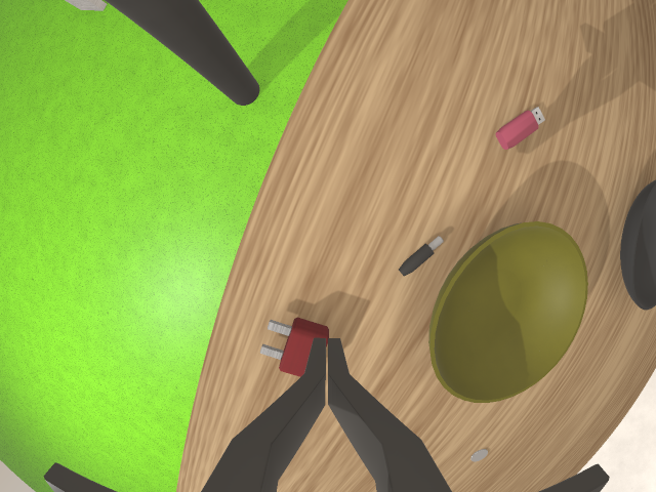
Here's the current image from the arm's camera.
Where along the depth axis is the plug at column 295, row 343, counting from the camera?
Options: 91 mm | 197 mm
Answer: 197 mm
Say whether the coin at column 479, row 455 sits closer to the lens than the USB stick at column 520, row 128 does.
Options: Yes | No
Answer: No
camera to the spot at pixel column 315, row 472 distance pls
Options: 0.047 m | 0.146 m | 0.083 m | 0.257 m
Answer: 0.257 m
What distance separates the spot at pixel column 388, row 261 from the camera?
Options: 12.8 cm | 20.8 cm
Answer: 20.8 cm
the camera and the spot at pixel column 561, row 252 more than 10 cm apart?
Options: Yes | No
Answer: Yes
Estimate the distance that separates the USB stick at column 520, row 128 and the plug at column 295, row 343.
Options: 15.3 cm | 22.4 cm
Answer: 22.4 cm
